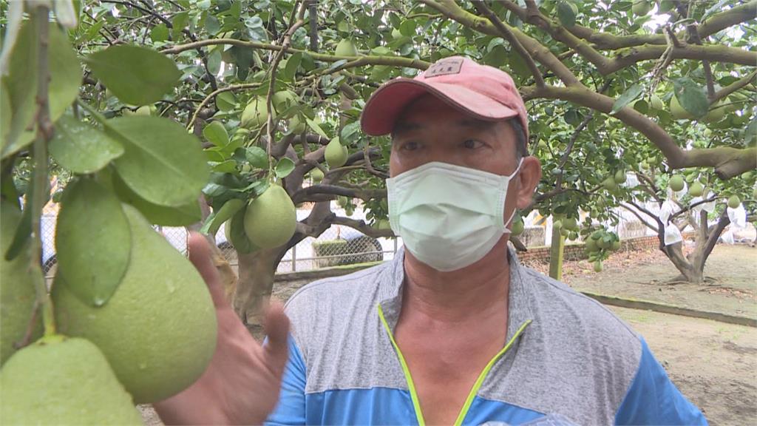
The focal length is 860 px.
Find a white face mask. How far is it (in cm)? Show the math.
Position in the image: (448, 213)
Edges: (389, 210), (513, 214)
Size in the image = sqrt((513 - 389)**2 + (214 - 210)**2) = 124 px
Actual size ~ 17.1 cm
Distance from the camera = focal length * actual size / size in the image = 860 * 17.1 / 124 = 118.6 cm
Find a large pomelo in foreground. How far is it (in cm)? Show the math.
Position in the image: (148, 318)
Edges: (123, 206), (168, 396)
Size in the image = sqrt((168 - 123)**2 + (396 - 206)**2) = 195 px
Actual size ~ 14.6 cm
Distance from the camera = focal length * actual size / size in the image = 860 * 14.6 / 195 = 64.4 cm
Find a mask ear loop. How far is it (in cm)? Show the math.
Position in the image: (514, 209)
Edges: (507, 233), (521, 158)
Size in the image = sqrt((521 - 507)**2 + (233 - 158)**2) = 76 px
Actual size ~ 10.7 cm
Distance from the camera = focal length * actual size / size in the image = 860 * 10.7 / 76 = 121.1 cm
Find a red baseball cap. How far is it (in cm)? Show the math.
Position in the image: (451, 89)
Edges: (367, 103), (514, 88)
Size in the image = sqrt((514 - 367)**2 + (103 - 88)**2) = 148 px
Actual size ~ 20.2 cm
Distance from the camera = focal length * actual size / size in the image = 860 * 20.2 / 148 = 117.4 cm
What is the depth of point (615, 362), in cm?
111.3
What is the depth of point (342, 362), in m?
1.130
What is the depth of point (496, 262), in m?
1.213
